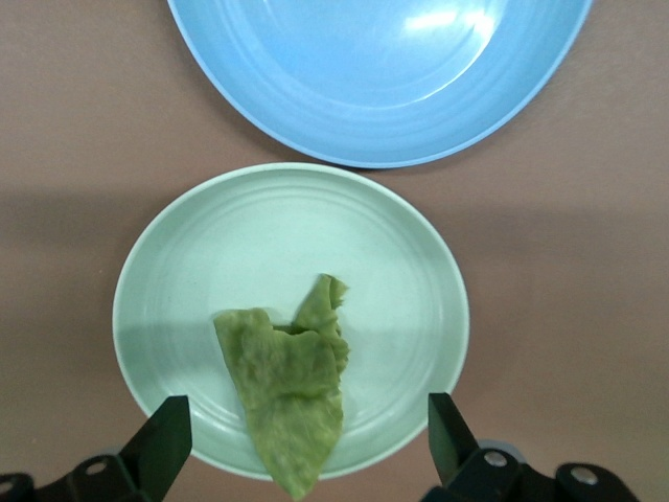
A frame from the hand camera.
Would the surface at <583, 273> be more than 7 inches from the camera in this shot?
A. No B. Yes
B.

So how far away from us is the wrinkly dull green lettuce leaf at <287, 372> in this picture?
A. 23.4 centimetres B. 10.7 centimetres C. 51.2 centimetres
A.

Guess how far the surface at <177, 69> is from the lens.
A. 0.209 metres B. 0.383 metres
A.

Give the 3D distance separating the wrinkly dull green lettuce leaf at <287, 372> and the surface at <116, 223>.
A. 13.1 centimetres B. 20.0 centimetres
A.

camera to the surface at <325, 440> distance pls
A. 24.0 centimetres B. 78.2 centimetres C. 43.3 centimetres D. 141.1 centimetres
A.

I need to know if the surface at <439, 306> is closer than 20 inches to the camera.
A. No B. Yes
B.

